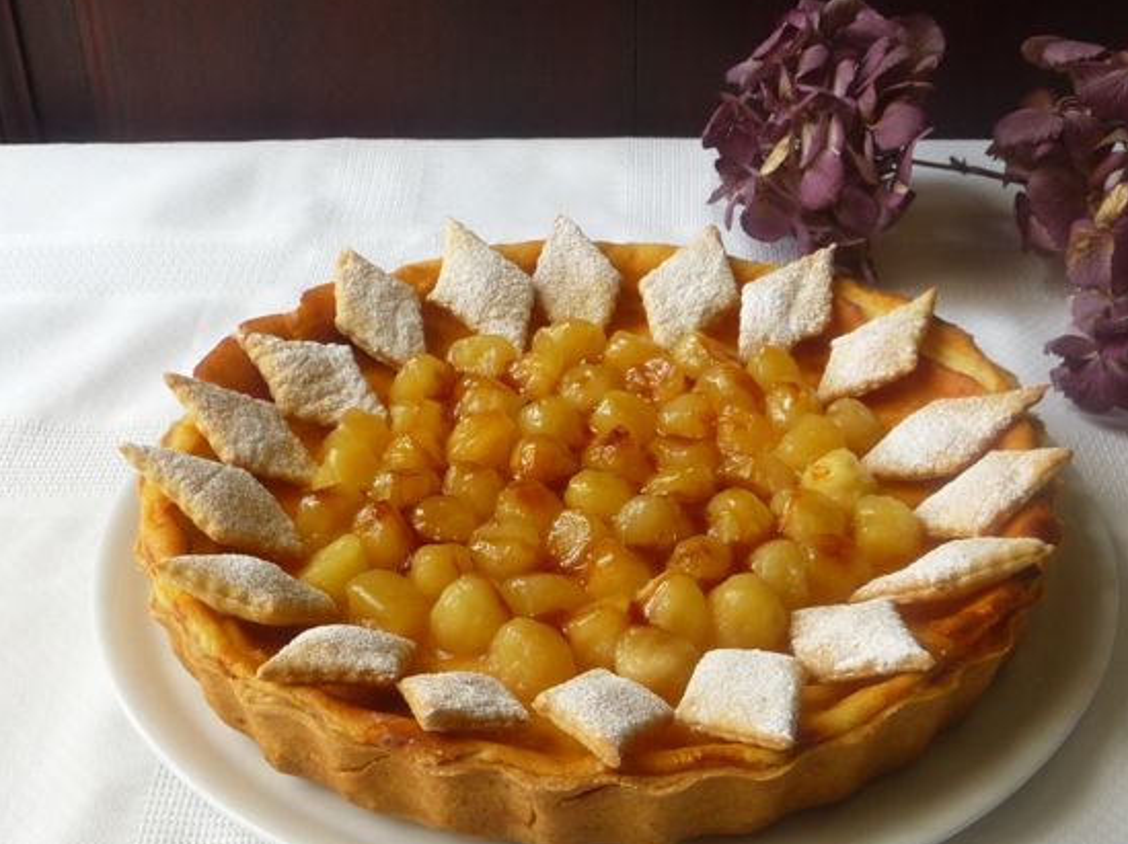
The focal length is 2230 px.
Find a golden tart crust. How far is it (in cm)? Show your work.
Location: (539, 754)
Opposite edges: (194, 674), (1038, 594)
Size in pixels = sqrt((1038 - 194)^2 + (674 - 594)^2) = 848 px
Real size ≈ 21.5 cm
Depth = focal length * real size / size in pixels = 2230 * 21.5 / 848 = 56.5 cm
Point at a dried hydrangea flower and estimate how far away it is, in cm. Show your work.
Location: (824, 126)
Opposite edges: (773, 241), (876, 11)
Size in pixels = sqrt((876 - 773)^2 + (241 - 11)^2) = 252 px
Real size ≈ 8.9 cm
Depth = focal length * real size / size in pixels = 2230 * 8.9 / 252 = 78.8 cm
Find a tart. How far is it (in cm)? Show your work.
Location: (594, 532)
Opposite edges: (142, 541), (1055, 532)
Size in pixels = sqrt((1055 - 142)^2 + (541 - 532)^2) = 913 px
Real size ≈ 25.8 cm
Depth = focal length * real size / size in pixels = 2230 * 25.8 / 913 = 63.0 cm
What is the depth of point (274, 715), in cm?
57.0
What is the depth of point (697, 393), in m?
0.689
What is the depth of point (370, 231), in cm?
87.4
